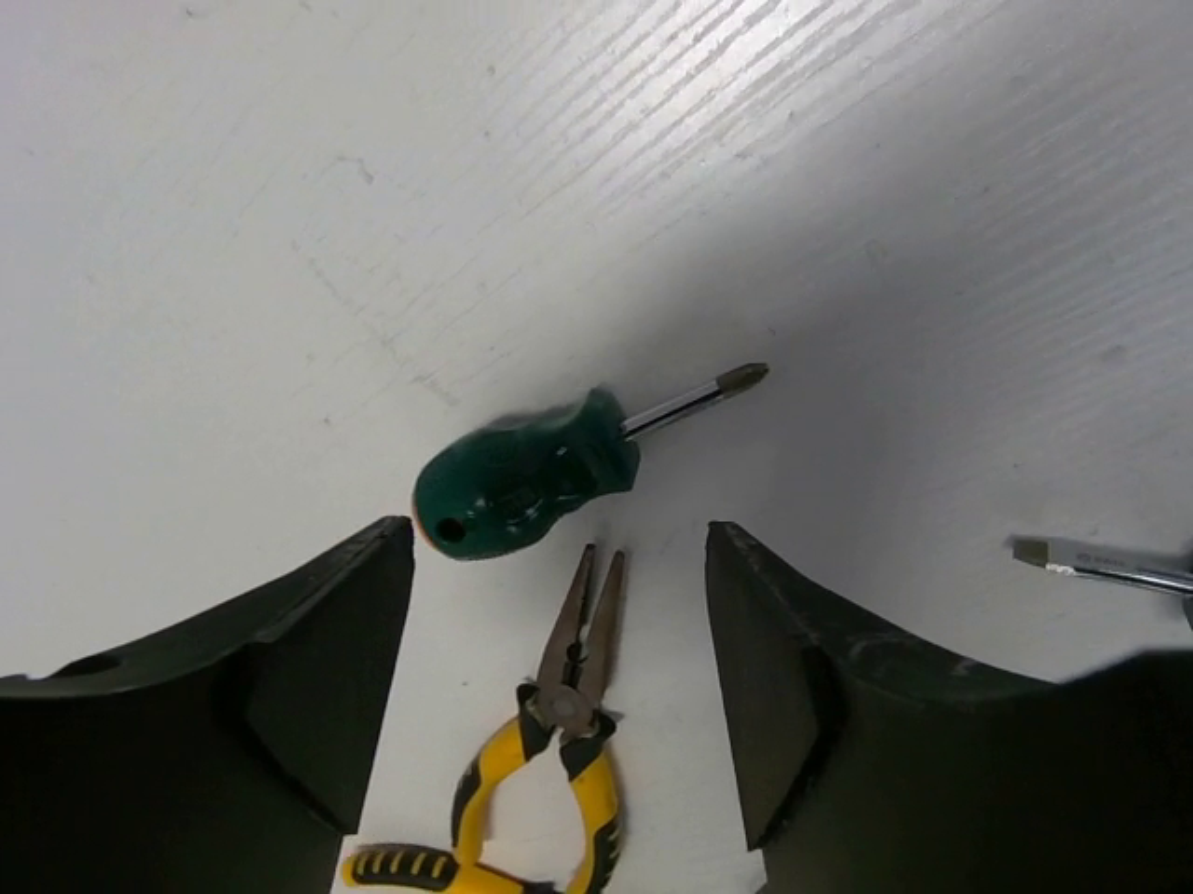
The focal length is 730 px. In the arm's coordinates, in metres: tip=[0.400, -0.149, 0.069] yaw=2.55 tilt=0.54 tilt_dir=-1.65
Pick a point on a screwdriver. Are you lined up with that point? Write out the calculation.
Screwdriver: pixel (494, 492)
Going straight down, the gripper lands at: (598, 472)
Gap right in the picture ≈ -0.024 m
Gap up in the picture ≈ -0.005 m
Picture right, in the arm's axes = (cos(yaw), sin(yaw)) = (cos(2.55), sin(2.55)) = (-0.830, 0.558)
Picture up, in the arm's axes = (-sin(yaw), cos(yaw)) = (-0.558, -0.830)
Move = gap right × picture right + gap up × picture up = -0.024 × (-0.830, 0.558) + (-0.005) × (-0.558, -0.830) = (0.023, -0.009) m
Goal = tip + move = (0.400, -0.149) + (0.023, -0.009) = (0.423, -0.158) m
Distance to move = √(0.023² + (-0.009)²) = 0.025 m
Lined up (within 0.02 m)? 0.025 ≥ 0.02, so no
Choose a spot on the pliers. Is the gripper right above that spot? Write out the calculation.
Pliers: pixel (562, 699)
Going straight down, the gripper lands at: (598, 472)
Gap right in the picture ≈ -0.016 m
Gap up in the picture ≈ -0.089 m
Picture right, in the arm's axes = (cos(yaw), sin(yaw)) = (cos(2.55), sin(2.55)) = (-0.830, 0.558)
Picture up, in the arm's axes = (-sin(yaw), cos(yaw)) = (-0.558, -0.830)
Move = gap right × picture right + gap up × picture up = -0.016 × (-0.830, 0.558) + (-0.089) × (-0.558, -0.830) = (0.063, 0.065) m
Goal = tip + move = (0.400, -0.149) + (0.063, 0.065) = (0.463, -0.084) m
Distance to move = √(0.063² + 0.065²) = 0.091 m
Lined up (within 0.02 m)? 0.091 ≥ 0.02, so no
